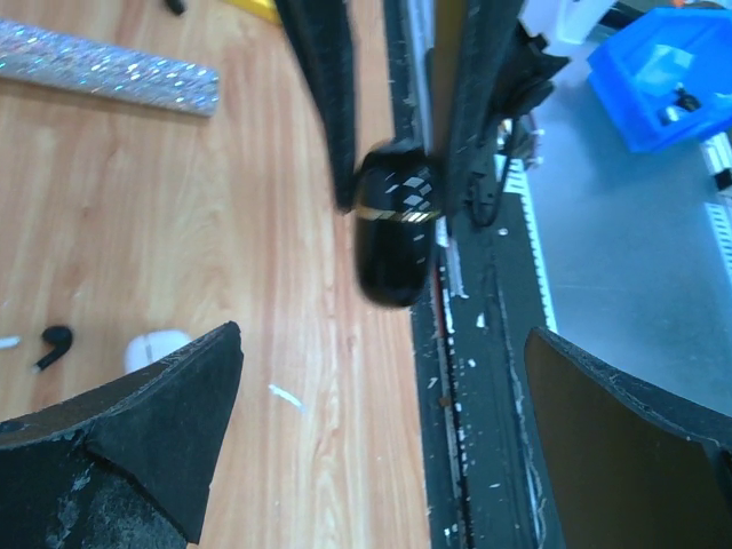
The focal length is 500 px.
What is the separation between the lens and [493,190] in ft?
1.733

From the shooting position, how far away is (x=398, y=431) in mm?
398

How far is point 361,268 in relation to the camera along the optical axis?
0.127 m

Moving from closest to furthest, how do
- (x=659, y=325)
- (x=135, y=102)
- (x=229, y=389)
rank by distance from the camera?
1. (x=229, y=389)
2. (x=135, y=102)
3. (x=659, y=325)

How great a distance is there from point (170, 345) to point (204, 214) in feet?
0.384

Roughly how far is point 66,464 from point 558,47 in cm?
45.7

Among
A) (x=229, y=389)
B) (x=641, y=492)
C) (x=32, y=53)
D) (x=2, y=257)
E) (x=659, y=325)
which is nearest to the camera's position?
(x=641, y=492)

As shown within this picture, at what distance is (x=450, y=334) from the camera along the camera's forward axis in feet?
1.480

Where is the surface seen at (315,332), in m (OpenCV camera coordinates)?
(-0.041, 0.047, 0.402)

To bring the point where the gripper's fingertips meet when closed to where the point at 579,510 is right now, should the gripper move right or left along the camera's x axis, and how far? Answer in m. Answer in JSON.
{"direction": "right", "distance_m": 0.041}

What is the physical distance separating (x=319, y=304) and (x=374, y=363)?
0.218 feet

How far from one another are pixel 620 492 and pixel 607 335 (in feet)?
1.599

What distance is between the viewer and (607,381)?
102 mm

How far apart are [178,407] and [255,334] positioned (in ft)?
0.928

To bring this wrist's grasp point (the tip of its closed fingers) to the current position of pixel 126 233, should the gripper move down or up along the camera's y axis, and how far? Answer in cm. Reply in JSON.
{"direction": "up", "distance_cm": 4.9}

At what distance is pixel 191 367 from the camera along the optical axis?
4.37 inches

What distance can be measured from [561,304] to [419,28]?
0.367 meters

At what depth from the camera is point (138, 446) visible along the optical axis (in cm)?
8.8

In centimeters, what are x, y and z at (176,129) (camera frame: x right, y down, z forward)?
(-15.8, -12.1, 42.1)

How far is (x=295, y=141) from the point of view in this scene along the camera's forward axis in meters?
0.463

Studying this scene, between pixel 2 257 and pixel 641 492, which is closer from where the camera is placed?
pixel 641 492

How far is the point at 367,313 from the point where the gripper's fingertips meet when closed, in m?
0.277

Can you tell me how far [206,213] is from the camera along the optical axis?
404 mm

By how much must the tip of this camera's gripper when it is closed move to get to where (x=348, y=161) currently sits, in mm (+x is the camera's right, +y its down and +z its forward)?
(-10, -49, -17)

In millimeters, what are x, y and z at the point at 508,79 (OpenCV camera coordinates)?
(127, -174, 437)

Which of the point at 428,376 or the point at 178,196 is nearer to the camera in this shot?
the point at 178,196
